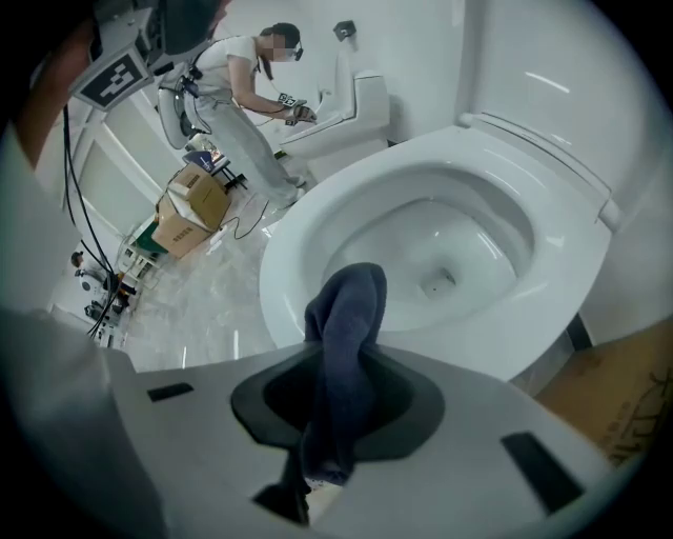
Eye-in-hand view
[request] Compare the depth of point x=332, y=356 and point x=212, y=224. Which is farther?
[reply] point x=212, y=224
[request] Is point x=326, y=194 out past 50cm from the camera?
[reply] no
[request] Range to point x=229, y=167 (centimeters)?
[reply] 160.9cm
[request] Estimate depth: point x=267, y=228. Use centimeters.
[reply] 103.5cm
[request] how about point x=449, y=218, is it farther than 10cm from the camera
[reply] yes
